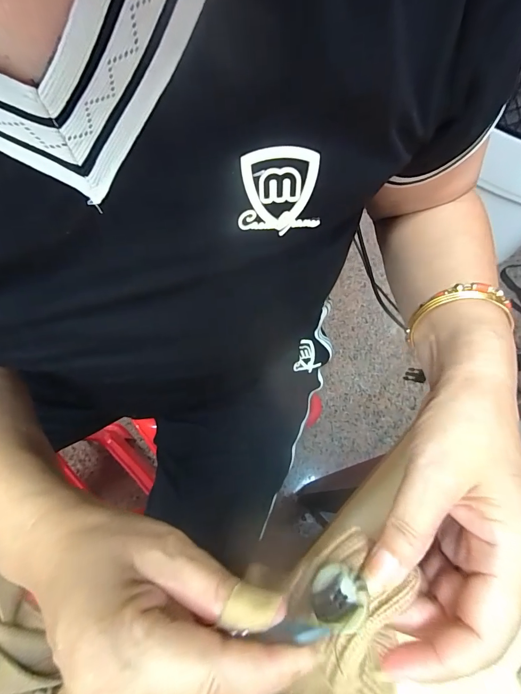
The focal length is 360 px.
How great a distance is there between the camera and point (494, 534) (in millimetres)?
148

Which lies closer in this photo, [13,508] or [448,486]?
[448,486]

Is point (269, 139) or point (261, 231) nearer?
point (269, 139)

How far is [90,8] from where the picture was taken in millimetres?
104

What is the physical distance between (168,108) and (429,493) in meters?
0.192

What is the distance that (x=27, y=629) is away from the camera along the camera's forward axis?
41.3cm

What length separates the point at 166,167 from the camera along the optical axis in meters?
0.147

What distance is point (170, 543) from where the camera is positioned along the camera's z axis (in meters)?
0.165

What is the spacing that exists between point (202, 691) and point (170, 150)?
204mm

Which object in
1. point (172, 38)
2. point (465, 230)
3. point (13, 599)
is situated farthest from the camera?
point (13, 599)

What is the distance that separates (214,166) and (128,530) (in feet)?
0.551

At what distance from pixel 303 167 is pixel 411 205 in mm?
177

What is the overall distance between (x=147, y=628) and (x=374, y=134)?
21.7 centimetres

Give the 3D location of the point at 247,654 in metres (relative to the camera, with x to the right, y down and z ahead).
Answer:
(-0.005, 0.120, 0.140)

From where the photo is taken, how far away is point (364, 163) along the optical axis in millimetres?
162

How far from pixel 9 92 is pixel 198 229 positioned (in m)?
0.078

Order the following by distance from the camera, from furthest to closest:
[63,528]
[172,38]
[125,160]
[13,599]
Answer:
1. [13,599]
2. [63,528]
3. [125,160]
4. [172,38]

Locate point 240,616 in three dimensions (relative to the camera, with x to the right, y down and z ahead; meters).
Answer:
(-0.008, 0.114, 0.151)

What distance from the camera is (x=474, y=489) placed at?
0.517ft

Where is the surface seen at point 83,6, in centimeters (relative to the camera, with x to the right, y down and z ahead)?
(-5.1, -9.9, 10.4)

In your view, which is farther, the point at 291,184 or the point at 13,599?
the point at 13,599

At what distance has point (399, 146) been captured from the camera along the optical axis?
0.524 ft

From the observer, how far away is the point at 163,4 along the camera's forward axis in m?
0.109
